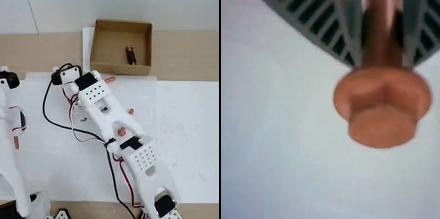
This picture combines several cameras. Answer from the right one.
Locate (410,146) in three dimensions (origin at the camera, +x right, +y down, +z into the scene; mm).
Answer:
(74, 34, 197)

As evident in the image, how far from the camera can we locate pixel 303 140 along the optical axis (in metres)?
0.194

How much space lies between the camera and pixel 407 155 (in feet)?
0.658

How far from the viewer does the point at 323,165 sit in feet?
0.665

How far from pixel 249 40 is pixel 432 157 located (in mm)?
194

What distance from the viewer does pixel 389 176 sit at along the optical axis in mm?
208

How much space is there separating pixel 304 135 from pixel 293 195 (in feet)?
0.228

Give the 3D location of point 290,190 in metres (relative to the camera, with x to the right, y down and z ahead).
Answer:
(-0.041, 0.082, 0.212)

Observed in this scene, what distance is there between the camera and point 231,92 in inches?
6.98

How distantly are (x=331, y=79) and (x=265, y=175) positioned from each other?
0.382ft

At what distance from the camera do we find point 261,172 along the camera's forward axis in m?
0.204

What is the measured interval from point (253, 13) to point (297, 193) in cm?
17.1

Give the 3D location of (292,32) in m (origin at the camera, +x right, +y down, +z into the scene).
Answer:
(-0.030, -0.061, 0.163)

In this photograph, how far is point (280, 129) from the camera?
18.9 centimetres

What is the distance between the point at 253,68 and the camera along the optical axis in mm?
171

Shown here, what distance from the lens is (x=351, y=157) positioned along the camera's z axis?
20.0 cm

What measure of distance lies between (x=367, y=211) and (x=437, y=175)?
0.260 feet

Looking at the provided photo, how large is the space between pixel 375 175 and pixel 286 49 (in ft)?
0.474
